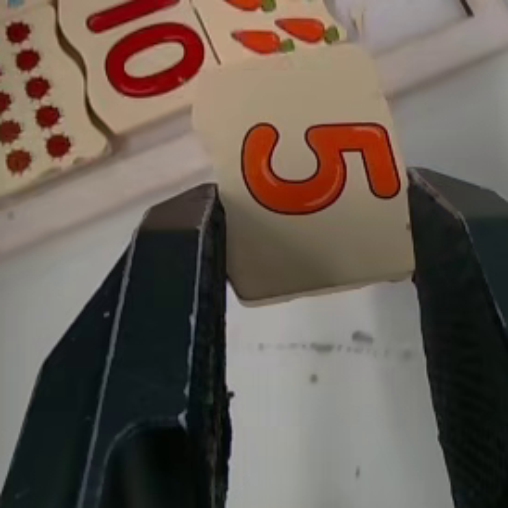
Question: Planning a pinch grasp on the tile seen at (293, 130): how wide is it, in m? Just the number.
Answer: 0.025

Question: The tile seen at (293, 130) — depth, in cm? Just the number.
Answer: 10.1

